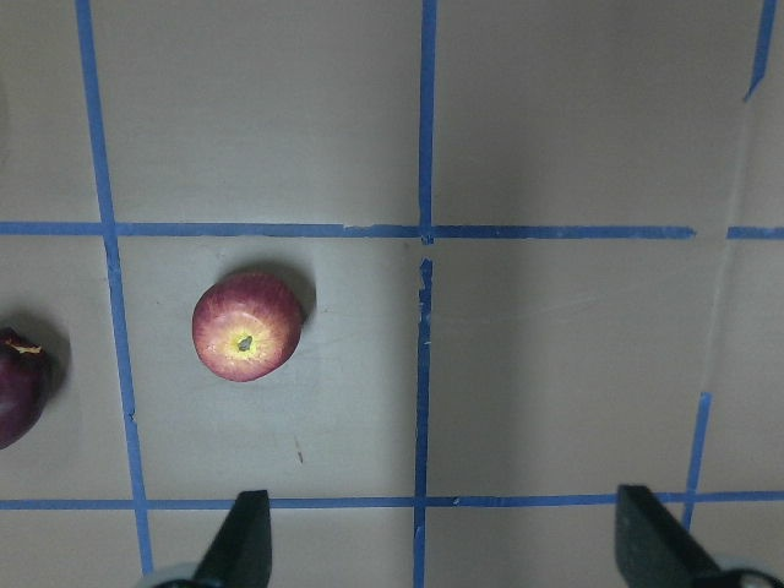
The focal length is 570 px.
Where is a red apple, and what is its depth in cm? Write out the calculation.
Location: (246, 325)
Opposite edges: (196, 351), (297, 301)
Size in the image = √((297 − 196)² + (351 − 301)²) = 113 px
True size ≈ 7.7 cm
Depth = focal length × true size / size in the image = 570 × 7.7 / 113 = 38.8 cm
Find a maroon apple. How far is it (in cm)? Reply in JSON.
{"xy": [26, 364], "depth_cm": 41.1}
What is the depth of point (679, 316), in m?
0.458
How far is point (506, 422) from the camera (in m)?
0.477
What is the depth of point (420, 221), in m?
0.432
